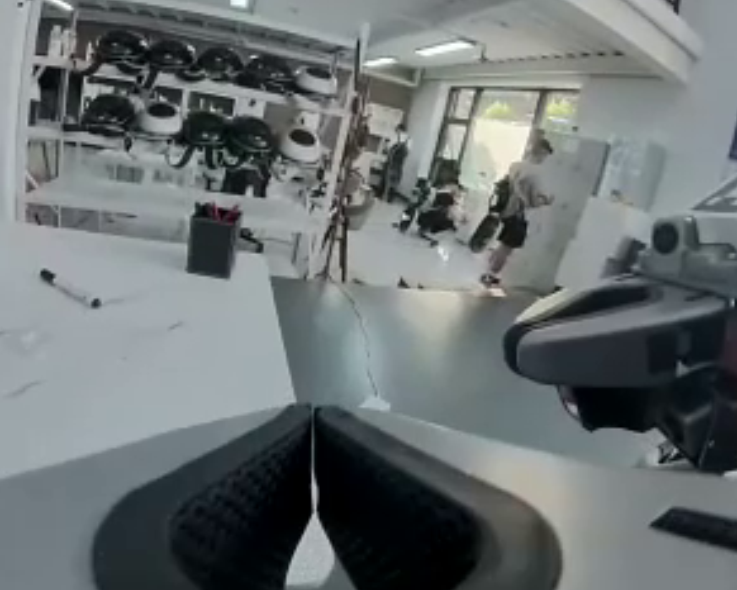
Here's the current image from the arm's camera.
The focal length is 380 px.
more remote of point (325, 300) and point (581, 249) ... point (581, 249)
far object point (64, 295) vs point (447, 34) ... point (447, 34)
closest between point (588, 110) and point (219, 59) ... point (219, 59)
viewer distance to point (596, 178) ... 3.72 m
